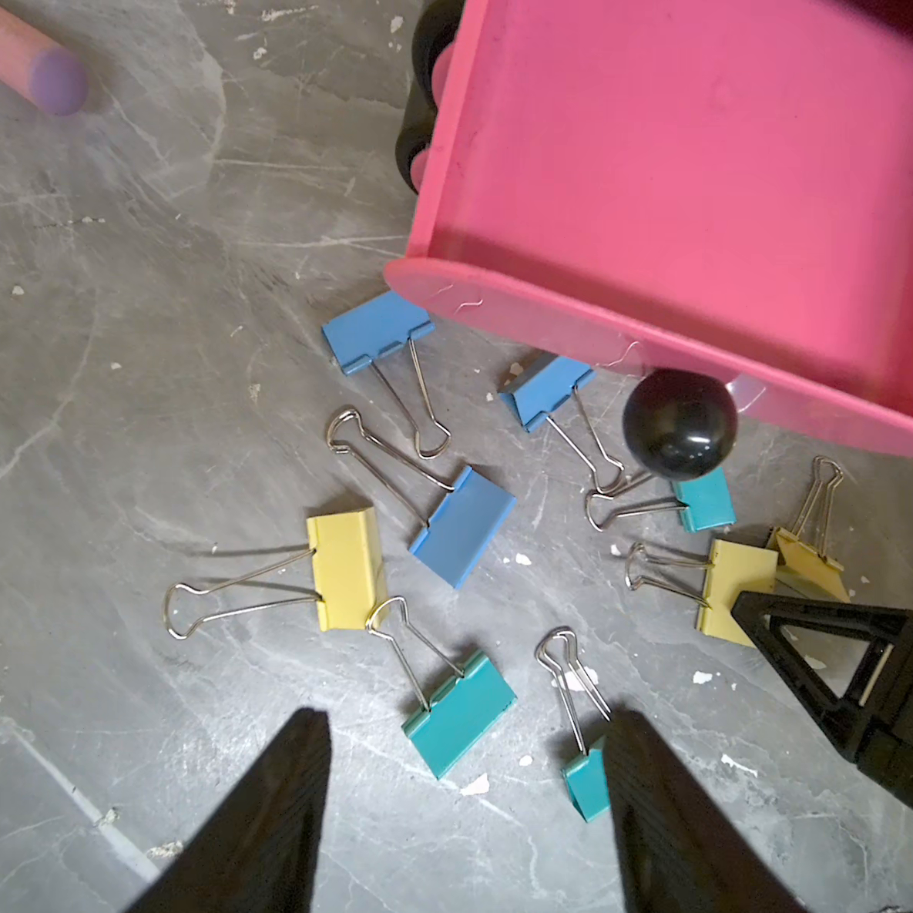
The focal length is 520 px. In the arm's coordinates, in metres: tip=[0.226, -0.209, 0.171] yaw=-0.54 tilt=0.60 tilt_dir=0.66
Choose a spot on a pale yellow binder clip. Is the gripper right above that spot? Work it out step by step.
Pale yellow binder clip: at (344, 552)
Where the gripper would land: (382, 594)
Offset right in the image ≈ -0.017 m
Offset up in the image ≈ 0.018 m
Image right, in the arm's axes = (cos(yaw), sin(yaw)) = (cos(-0.54), sin(-0.54)) = (0.858, -0.514)
Image up, in the arm's axes = (-sin(yaw), cos(yaw)) = (0.514, 0.858)
Move = offset right * image right + offset up * image up = -0.017 * (0.858, -0.514) + 0.018 * (0.514, 0.858) = (-0.005, 0.024) m
New position = tip + move = (0.226, -0.209) + (-0.005, 0.024) = (0.221, -0.185) m
Length of the move = sqrt((-0.005)^2 + 0.024^2) = 0.025 m
Lined up (within 0.02 m)? 0.025 >= 0.02, so no
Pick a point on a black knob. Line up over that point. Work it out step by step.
Black knob: at (679, 407)
Where the gripper would land: (382, 594)
Offset right in the image ≈ 0.065 m
Offset up in the image ≈ 0.063 m
Image right, in the arm's axes = (cos(yaw), sin(yaw)) = (cos(-0.54), sin(-0.54)) = (0.858, -0.514)
Image up, in the arm's axes = (-sin(yaw), cos(yaw)) = (0.514, 0.858)
Move = offset right * image right + offset up * image up = 0.065 * (0.858, -0.514) + 0.063 * (0.514, 0.858) = (0.088, 0.021) m
New position = tip + move = (0.226, -0.209) + (0.088, 0.021) = (0.314, -0.188) m
Length of the move = sqrt(0.088^2 + 0.021^2) = 0.090 m
Lined up before the move (within 0.02 m)? 0.090 >= 0.02, so no
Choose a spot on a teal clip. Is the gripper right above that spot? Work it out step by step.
Teal clip: at (452, 719)
Where the gripper would land: (382, 594)
Offset right in the image ≈ 0.034 m
Offset up in the image ≈ -0.057 m
Image right, in the arm's axes = (cos(yaw), sin(yaw)) = (cos(-0.54), sin(-0.54)) = (0.858, -0.514)
Image up, in the arm's axes = (-sin(yaw), cos(yaw)) = (0.514, 0.858)
Move = offset right * image right + offset up * image up = 0.034 * (0.858, -0.514) + (-0.057) * (0.514, 0.858) = (0.000, -0.066) m
New position = tip + move = (0.226, -0.209) + (0.000, -0.066) = (0.226, -0.275) m
Length of the move = sqrt(0.000^2 + (-0.066)^2) = 0.066 m
Lined up (within 0.02 m)? 0.066 >= 0.02, so no
